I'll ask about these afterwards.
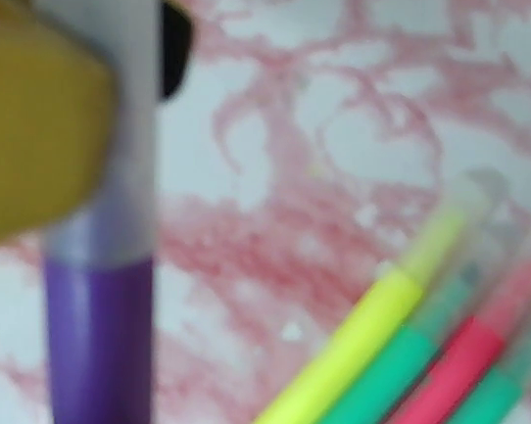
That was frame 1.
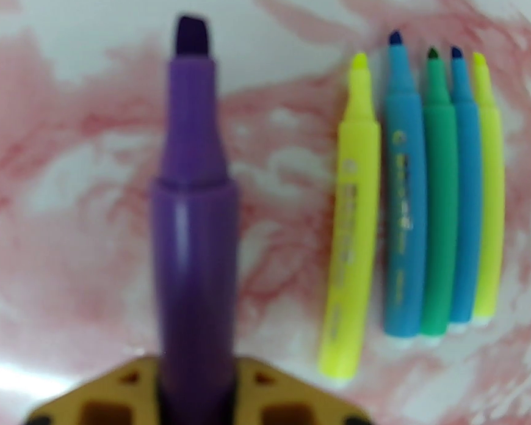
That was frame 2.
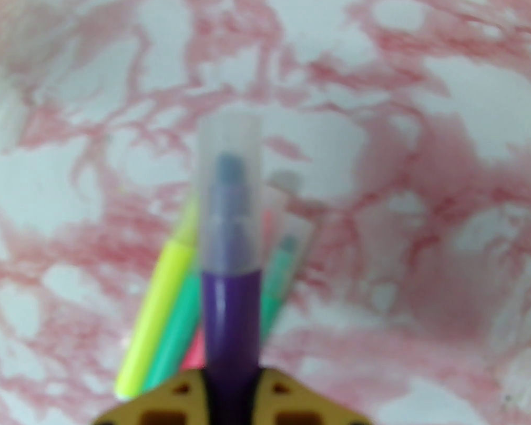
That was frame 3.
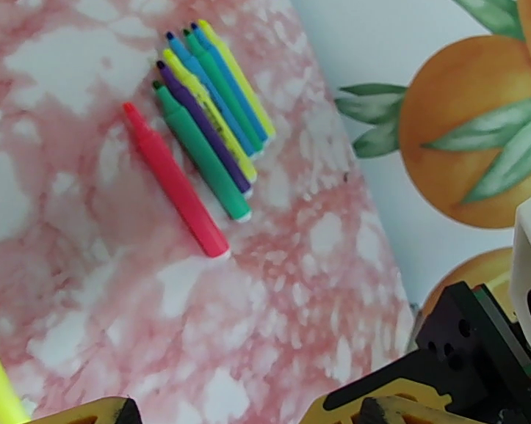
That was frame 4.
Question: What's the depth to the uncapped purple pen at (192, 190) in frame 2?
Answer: about 5.7 cm

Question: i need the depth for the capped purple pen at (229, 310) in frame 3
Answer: about 7.7 cm

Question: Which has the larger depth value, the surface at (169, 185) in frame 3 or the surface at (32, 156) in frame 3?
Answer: the surface at (32, 156) in frame 3

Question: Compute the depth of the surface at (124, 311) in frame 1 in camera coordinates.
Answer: about 7.7 cm

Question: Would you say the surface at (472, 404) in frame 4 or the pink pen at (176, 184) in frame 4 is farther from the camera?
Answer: the pink pen at (176, 184) in frame 4

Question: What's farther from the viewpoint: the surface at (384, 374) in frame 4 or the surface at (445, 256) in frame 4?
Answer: the surface at (445, 256) in frame 4

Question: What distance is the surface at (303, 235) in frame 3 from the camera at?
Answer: about 15.1 cm

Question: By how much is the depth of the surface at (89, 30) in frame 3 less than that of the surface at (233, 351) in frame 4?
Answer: 13.3 cm

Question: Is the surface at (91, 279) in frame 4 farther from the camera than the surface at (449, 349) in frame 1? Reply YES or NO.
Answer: YES

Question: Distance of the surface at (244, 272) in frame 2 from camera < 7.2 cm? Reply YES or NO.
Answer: NO

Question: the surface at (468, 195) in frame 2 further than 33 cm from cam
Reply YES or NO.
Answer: NO

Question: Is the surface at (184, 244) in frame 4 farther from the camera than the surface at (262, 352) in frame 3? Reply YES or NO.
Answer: YES

